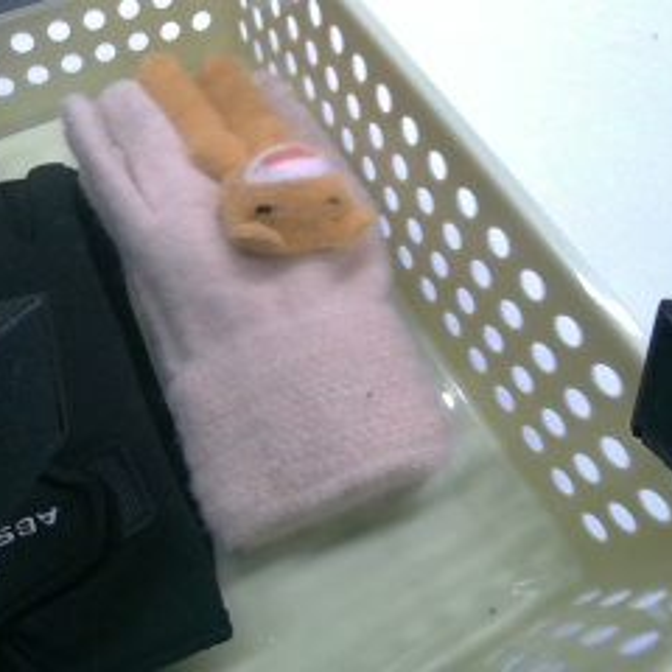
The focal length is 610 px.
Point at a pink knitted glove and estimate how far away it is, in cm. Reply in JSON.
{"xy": [292, 371], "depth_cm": 17.1}
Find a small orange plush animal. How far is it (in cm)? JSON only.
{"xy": [292, 211], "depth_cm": 17.5}
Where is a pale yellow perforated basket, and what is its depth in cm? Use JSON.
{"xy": [553, 564], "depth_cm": 19.0}
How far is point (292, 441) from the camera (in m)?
0.17
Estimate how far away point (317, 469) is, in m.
0.16
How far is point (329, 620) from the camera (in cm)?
18.1
